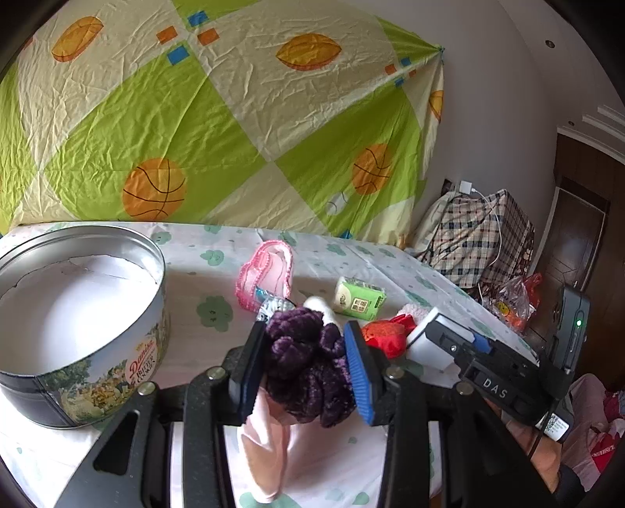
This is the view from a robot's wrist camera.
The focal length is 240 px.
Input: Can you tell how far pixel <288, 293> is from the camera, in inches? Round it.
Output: 11 in
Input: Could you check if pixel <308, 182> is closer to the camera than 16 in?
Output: no
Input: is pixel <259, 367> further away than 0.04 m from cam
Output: yes
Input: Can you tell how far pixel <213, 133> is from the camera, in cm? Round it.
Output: 40 cm
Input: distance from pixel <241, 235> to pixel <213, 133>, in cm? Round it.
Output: 23 cm
